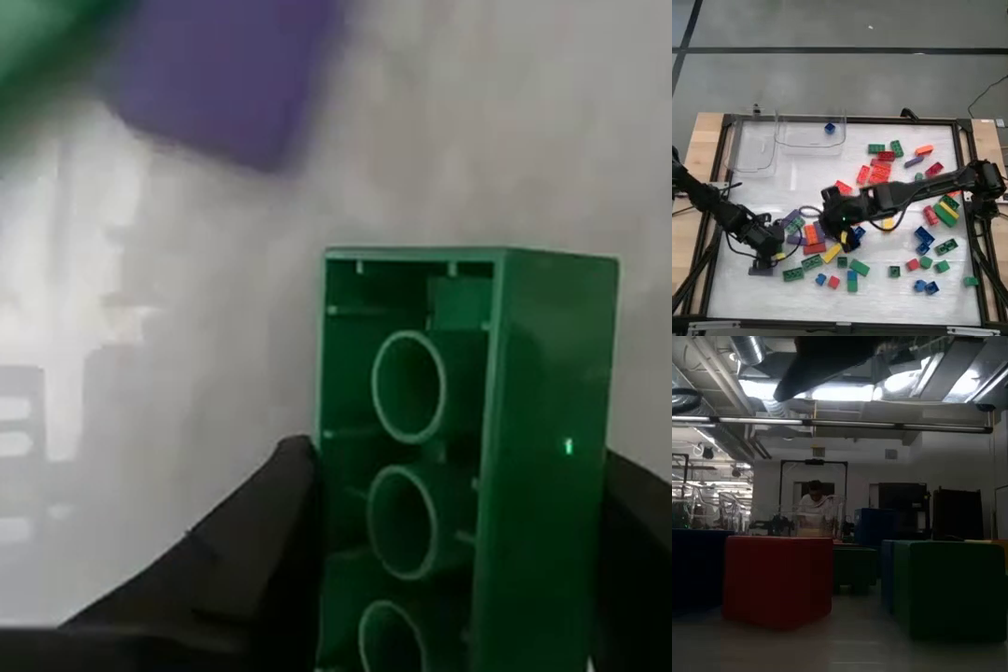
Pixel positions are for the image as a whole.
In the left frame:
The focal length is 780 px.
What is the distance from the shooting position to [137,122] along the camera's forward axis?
0.099m

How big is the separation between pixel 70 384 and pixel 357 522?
46mm

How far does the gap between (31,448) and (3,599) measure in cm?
2.2

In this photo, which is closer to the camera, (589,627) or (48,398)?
(589,627)

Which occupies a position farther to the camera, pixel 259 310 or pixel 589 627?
pixel 259 310

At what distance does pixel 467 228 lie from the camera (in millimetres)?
117

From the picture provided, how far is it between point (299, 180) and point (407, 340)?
0.037 m

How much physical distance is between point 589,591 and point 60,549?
0.238 feet

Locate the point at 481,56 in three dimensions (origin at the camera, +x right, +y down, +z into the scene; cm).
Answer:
(2.2, -4.2, 11.5)

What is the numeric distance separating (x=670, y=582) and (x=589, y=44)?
0.272 ft

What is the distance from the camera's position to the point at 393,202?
11.5 cm

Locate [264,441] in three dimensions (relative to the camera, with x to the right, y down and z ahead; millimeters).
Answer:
(-11, 16, 114)

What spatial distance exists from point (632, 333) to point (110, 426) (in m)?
0.081

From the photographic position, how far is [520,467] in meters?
0.077

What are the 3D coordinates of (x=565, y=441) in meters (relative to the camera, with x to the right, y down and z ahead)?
(0.024, 0.011, 0.081)

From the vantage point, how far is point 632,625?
0.252 feet

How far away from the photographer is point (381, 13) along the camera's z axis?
0.112 m

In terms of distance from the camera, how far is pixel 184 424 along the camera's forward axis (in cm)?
11.2

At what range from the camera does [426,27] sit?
0.113m

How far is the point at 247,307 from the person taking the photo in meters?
0.112
